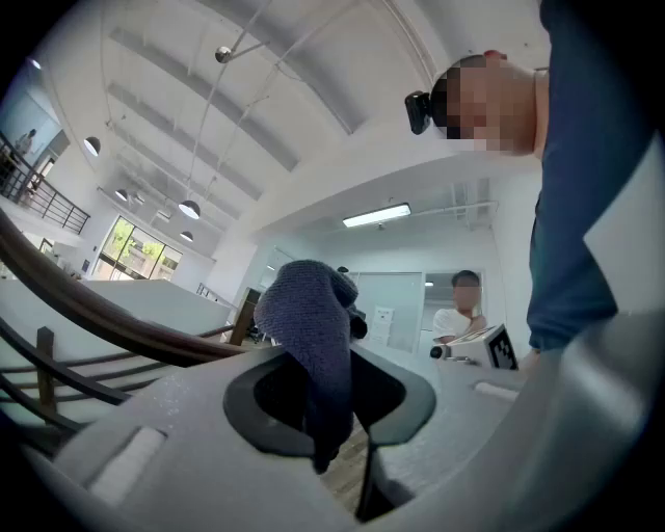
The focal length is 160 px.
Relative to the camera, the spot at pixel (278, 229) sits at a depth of 7 ft.
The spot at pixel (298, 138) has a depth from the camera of 7 ft.
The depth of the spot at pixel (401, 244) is 10 ft.
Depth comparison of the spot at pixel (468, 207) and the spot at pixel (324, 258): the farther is the spot at pixel (324, 258).
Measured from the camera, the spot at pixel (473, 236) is 7 ft away.
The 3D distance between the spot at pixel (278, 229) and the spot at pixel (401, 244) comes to 7 ft.
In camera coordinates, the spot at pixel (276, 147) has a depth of 8 ft.
